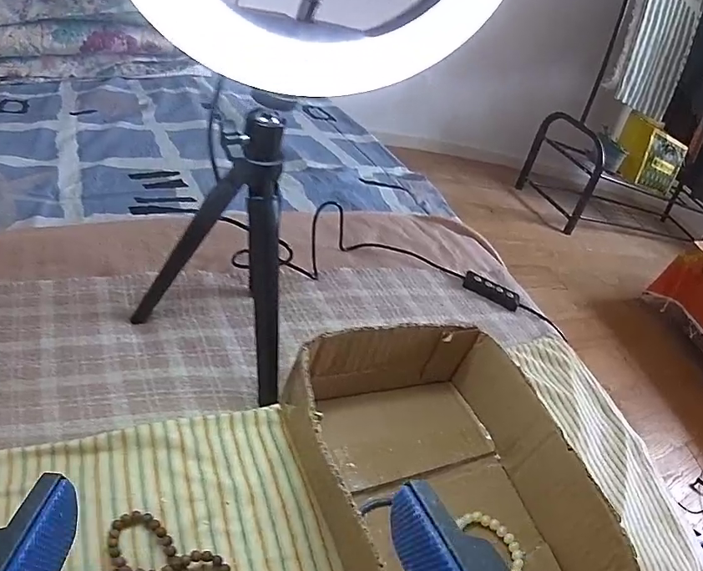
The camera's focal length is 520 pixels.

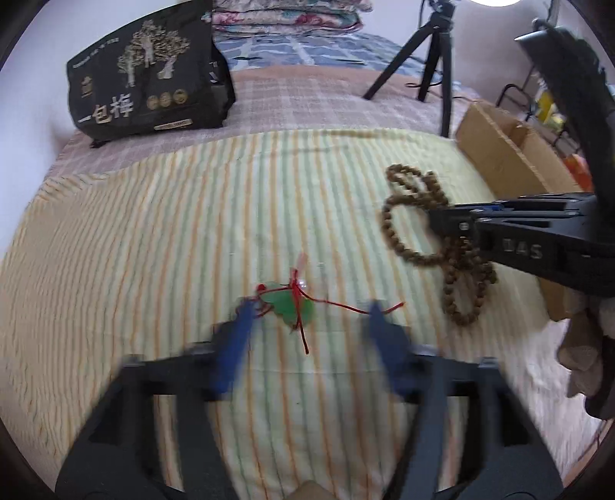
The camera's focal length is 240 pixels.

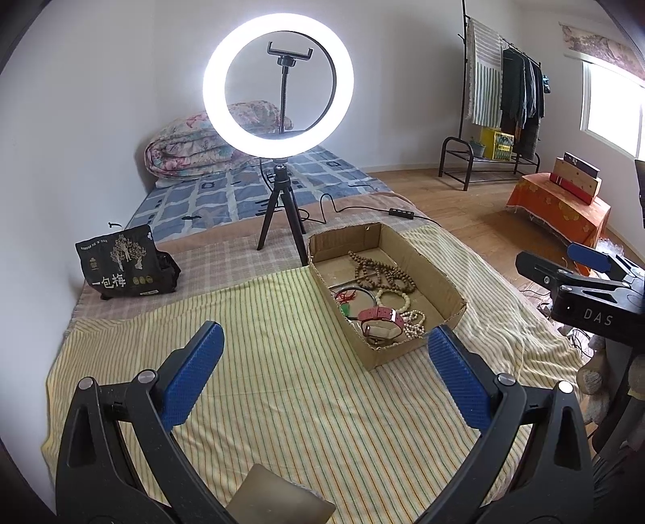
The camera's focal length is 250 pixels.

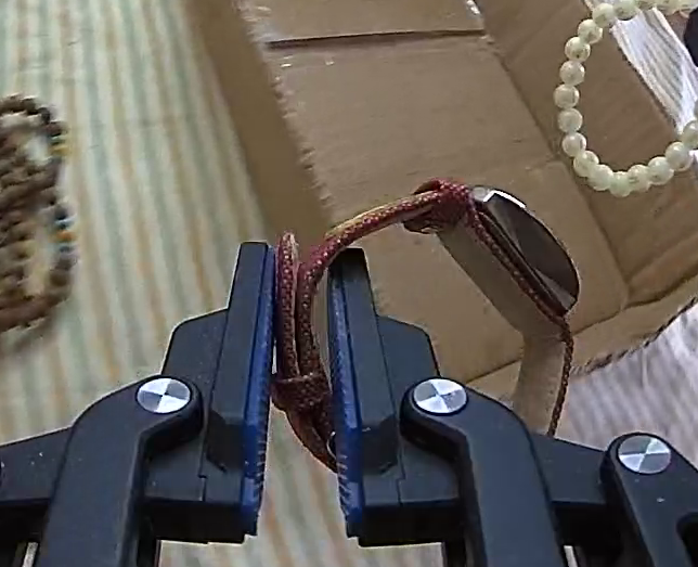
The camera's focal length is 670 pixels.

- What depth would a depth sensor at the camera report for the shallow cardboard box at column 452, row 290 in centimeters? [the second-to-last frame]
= 34.2
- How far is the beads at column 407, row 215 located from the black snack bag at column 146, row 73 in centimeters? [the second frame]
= 29.1
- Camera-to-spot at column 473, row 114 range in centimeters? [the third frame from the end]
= 19.3
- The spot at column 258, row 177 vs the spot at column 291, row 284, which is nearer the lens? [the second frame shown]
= spot at column 291, row 284
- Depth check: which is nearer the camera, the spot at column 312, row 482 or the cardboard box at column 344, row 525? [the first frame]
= cardboard box at column 344, row 525
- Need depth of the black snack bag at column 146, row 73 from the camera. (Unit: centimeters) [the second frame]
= 15.5
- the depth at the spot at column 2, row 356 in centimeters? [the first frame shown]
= 31.1
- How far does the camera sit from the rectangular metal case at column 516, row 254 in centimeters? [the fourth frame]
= 12.4
